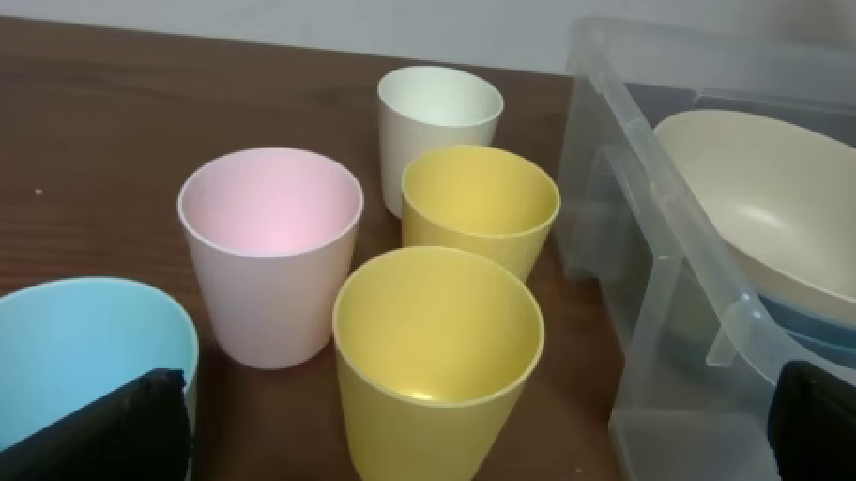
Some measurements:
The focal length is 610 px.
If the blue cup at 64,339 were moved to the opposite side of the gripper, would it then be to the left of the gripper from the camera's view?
No.
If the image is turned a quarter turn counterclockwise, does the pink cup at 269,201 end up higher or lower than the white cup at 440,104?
Lower.
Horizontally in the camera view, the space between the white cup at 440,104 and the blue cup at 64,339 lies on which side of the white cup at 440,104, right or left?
Left.
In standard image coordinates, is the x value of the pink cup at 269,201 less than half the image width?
Yes.
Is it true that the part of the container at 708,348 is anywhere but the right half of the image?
No.
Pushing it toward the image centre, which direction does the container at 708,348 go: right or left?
Left.
